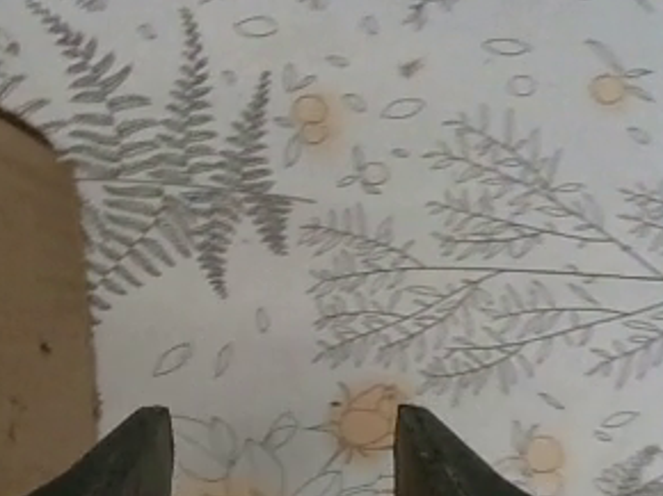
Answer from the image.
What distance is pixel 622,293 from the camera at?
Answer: 237 mm
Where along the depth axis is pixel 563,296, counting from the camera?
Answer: 237 mm
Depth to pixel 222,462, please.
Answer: 234 mm
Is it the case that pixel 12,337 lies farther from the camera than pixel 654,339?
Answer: No
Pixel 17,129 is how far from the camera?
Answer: 220 mm
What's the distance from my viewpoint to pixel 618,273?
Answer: 238 mm
